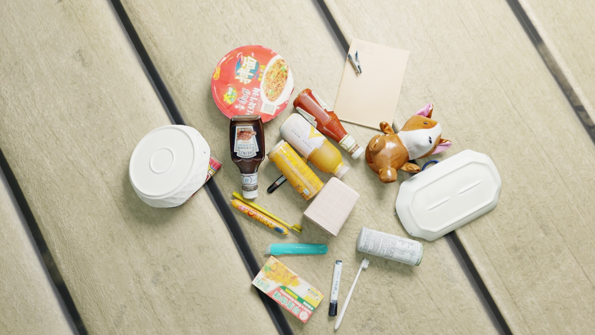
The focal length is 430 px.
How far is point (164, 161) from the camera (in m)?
0.967
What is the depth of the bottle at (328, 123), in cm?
102.3
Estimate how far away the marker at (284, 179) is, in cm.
103.4
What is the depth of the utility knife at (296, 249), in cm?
101.7
